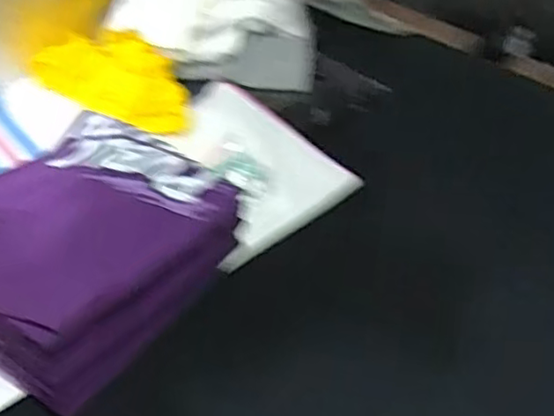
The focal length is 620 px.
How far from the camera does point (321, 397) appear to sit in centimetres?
87.2

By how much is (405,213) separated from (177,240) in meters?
0.373

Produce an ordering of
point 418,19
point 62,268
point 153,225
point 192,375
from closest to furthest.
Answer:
point 62,268
point 153,225
point 192,375
point 418,19

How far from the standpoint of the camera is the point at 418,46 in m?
1.120

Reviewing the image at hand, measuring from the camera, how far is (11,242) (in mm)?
663

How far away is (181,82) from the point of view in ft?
3.340

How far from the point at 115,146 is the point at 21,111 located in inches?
13.56

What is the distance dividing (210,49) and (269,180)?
234 millimetres

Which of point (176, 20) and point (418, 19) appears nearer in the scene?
point (176, 20)

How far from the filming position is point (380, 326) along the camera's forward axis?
37.80 inches

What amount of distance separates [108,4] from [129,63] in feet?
0.311

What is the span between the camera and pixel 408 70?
1.057 meters

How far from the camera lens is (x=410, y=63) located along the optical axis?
106.8 centimetres

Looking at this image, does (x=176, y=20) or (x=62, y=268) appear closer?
(x=62, y=268)

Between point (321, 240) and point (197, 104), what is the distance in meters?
0.306

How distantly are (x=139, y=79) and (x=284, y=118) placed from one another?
0.242m

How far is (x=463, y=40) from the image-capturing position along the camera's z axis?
130.2cm

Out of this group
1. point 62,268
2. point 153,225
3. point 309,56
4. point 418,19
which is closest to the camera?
point 62,268

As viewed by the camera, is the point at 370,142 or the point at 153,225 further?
the point at 370,142

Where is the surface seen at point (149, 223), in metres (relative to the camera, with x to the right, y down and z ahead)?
(-0.150, 0.018, 0.724)

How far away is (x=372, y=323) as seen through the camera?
3.125 ft

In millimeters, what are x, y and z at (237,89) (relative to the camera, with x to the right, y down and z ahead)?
(-65, -192, 1016)

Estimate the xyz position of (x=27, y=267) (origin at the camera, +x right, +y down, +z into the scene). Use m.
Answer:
(-0.265, 0.063, 0.643)
